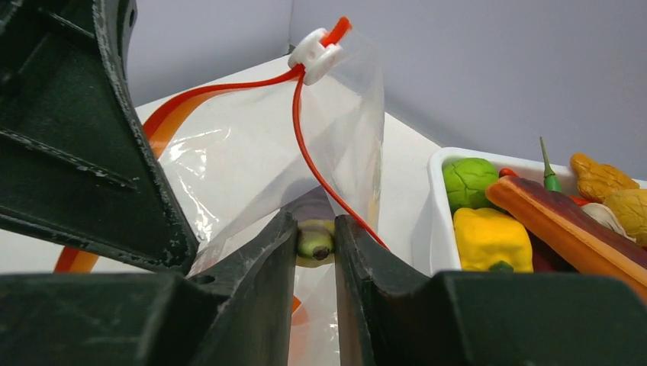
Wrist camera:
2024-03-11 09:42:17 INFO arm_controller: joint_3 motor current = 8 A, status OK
1. quick q: the yellow pepper seen at x=492, y=236 farther from cam than pixel x=209, y=24? Reply YES or NO.
NO
2. From where this photo was taken, how far away is pixel x=43, y=104? Measure in centimeters.
Pixel x=43, y=104 is at a depth of 10 centimetres.
3. distance from the white tub seen at x=439, y=221 to the yellow pepper seen at x=492, y=236? Measure in centimeters.
Straight-line distance, the white tub seen at x=439, y=221 to the yellow pepper seen at x=492, y=236: 5 centimetres.
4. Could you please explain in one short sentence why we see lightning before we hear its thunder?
Light travels through air much faster than sound does.
5. Which is at a greater distance from the camera, pixel x=530, y=139 or the white tub seen at x=439, y=221?
Comparing pixel x=530, y=139 with the white tub seen at x=439, y=221, the object at greater depth is pixel x=530, y=139.
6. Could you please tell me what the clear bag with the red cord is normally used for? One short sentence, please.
It is normally used for holding and carrying things.
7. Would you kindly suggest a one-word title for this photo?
Grasping
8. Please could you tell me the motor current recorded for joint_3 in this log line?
8 A
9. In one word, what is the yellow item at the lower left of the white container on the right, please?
Pepper
